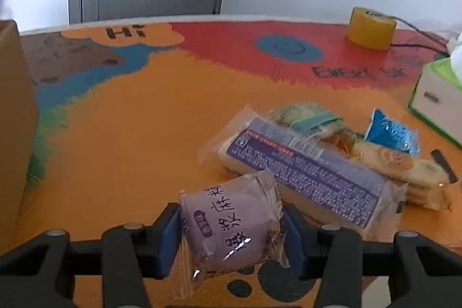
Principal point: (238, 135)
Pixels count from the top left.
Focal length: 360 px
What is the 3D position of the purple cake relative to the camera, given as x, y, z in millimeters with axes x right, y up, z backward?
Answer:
(-3, -36, -132)
